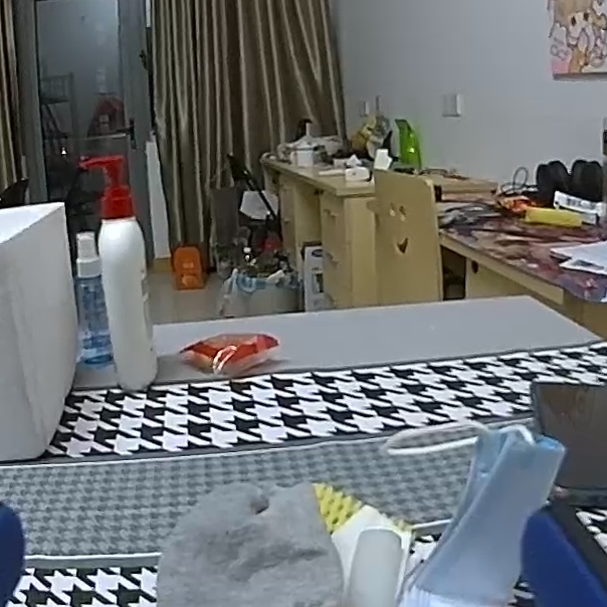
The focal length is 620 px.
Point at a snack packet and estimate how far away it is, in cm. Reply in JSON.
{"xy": [231, 351], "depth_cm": 54.7}
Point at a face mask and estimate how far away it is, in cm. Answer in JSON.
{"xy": [462, 592], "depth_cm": 25.5}
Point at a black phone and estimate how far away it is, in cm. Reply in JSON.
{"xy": [593, 441], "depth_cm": 37.7}
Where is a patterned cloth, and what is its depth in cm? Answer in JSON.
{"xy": [171, 401], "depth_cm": 50.7}
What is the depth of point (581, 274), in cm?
82.0
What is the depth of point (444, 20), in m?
2.197
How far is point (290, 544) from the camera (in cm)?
24.6
